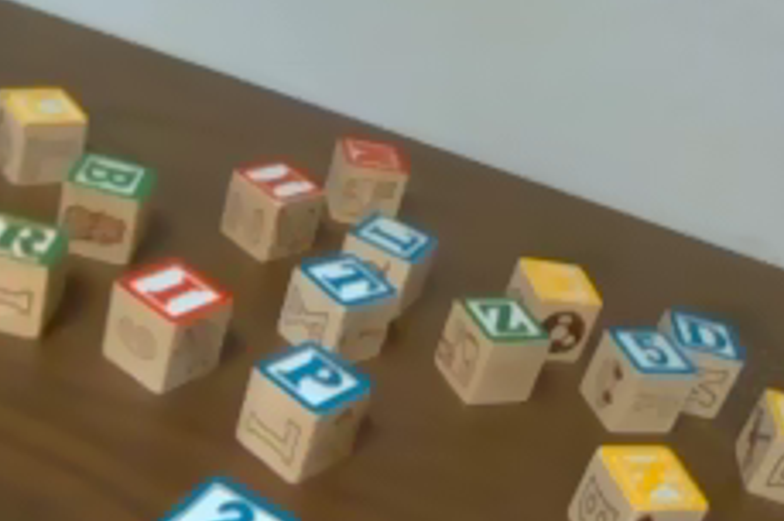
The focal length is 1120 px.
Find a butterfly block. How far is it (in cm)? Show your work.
Location: (635, 505)
Opposite edges: (570, 510), (706, 510)
Size in the image = 706 − 570 = 136 px
Real size ≈ 4.5 cm
Distance = focal length × real size / size in the image = 1120 × 4.5 / 136 = 37.1 cm
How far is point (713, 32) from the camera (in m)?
0.56
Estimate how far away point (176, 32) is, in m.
0.62
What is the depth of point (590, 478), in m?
0.37
